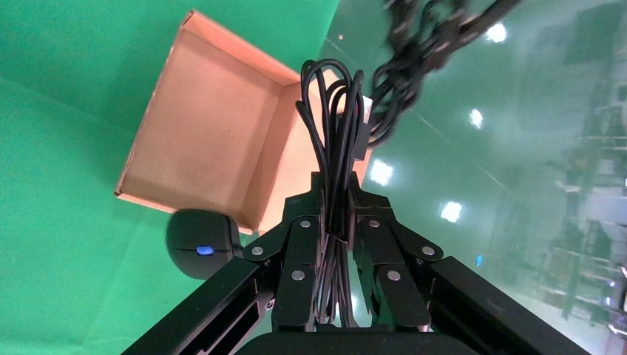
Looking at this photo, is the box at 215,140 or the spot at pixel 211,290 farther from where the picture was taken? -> The box at 215,140 is the more distant one.
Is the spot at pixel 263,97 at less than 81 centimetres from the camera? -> yes
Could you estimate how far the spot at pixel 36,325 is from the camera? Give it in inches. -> It's 14.1 inches away.
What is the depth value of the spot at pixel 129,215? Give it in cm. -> 40.5 centimetres from the camera.
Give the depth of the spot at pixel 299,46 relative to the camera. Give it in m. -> Maybe 0.536 metres.
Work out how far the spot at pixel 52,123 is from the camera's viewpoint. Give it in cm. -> Maybe 35.4 centimetres.
